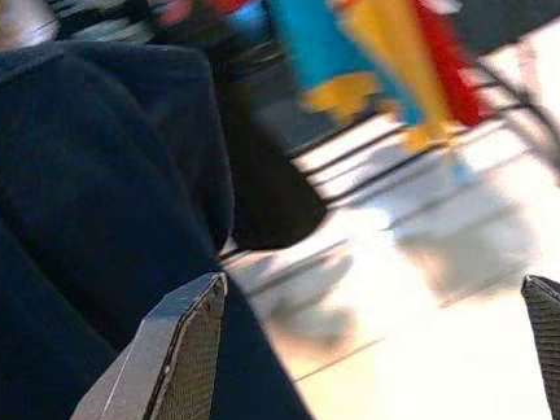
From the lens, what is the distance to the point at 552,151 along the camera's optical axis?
3.322 ft

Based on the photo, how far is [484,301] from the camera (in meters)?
0.86

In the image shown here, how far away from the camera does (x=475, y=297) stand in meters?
0.87

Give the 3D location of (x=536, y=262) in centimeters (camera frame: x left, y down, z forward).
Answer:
(-44.4, 9.1, 86.8)

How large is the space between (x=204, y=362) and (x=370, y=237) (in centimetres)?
98.5

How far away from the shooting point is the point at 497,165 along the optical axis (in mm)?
1053

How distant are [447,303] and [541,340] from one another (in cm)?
83.2

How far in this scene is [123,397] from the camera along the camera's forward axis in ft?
0.25

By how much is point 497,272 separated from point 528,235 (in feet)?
0.32

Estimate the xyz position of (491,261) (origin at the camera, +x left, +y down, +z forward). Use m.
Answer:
(-0.379, 0.092, 0.903)

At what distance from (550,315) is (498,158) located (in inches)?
41.67

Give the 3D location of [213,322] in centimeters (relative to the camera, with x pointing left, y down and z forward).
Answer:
(1.3, 2.2, 10.2)

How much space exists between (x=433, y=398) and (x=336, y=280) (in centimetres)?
30.2

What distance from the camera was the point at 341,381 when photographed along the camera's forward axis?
875 mm

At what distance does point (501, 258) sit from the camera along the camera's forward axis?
35.43 inches

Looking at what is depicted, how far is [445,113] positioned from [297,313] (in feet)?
1.52

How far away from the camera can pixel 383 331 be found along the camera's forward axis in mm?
901

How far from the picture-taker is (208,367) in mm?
96
